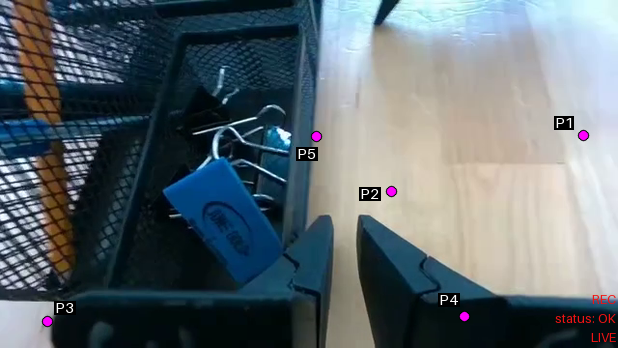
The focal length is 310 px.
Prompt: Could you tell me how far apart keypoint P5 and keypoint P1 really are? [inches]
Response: 4.4 in

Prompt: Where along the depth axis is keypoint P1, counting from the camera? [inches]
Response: 5.1 in

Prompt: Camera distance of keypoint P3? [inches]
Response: 5.2 in

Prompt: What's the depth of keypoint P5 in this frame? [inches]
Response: 5.8 in

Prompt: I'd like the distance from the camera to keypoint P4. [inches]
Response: 1.7 in

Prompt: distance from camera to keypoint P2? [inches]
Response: 5.1 in

